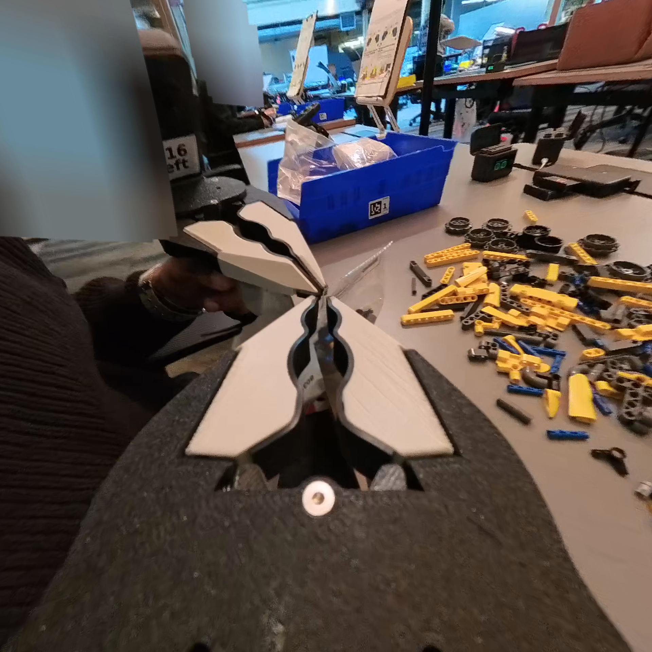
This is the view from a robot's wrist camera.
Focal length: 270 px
Prompt: Tell me the distance from the viewpoint to the bag at pixel (363, 278). Use mm. A rough figure will do. Number only.
Response: 161

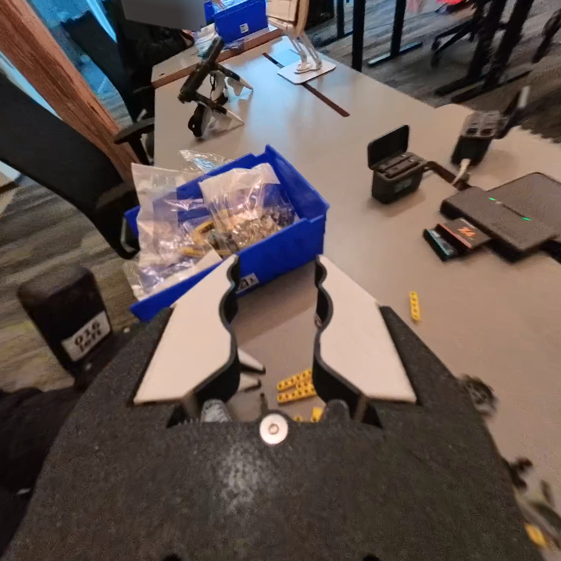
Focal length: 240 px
Prompt: Tell me the distance from the viewpoint to the blue bin at pixel (285, 252). Use mm. A rough figure will do. Number only.
Response: 330

